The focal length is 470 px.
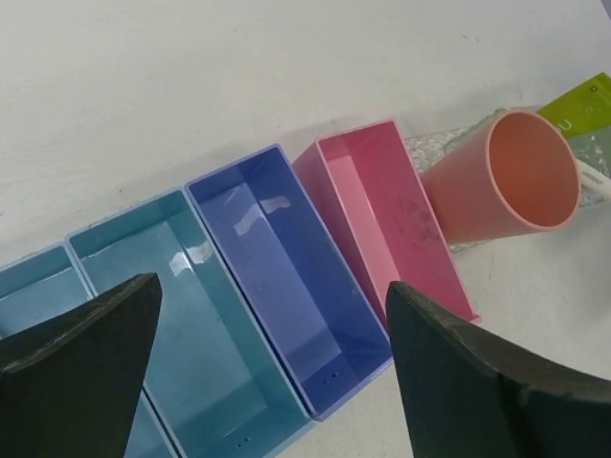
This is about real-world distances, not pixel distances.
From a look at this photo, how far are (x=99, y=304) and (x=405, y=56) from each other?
1.466 feet

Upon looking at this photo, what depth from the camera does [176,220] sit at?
1.066 ft

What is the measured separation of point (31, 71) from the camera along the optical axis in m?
0.33

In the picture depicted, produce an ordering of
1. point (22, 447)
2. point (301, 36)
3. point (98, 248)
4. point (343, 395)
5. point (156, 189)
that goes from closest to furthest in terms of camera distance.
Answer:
point (22, 447), point (343, 395), point (98, 248), point (156, 189), point (301, 36)

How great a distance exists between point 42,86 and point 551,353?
1.674ft

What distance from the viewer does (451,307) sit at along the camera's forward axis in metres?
0.37

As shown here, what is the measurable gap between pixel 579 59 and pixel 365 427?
52.5cm

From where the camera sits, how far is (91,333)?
97mm

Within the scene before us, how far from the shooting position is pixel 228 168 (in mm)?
301

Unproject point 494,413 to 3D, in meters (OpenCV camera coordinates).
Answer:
(0.028, 0.028, 0.071)

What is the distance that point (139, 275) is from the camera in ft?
0.46

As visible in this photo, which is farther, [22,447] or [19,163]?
[19,163]

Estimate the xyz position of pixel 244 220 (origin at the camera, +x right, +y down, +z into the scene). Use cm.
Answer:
(-4.8, -0.6, 37.0)

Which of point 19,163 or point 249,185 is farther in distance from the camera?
point 249,185

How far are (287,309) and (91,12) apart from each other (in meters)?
0.28

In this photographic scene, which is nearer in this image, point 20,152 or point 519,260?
point 20,152

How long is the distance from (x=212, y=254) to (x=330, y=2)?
30.2 centimetres

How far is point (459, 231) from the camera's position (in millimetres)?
362

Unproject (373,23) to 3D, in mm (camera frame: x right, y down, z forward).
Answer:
(68, -207, 476)

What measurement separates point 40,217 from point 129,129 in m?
0.09

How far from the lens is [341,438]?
0.36 m

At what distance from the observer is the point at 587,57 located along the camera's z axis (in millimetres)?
608

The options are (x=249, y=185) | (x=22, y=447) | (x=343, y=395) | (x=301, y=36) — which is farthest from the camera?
(x=301, y=36)
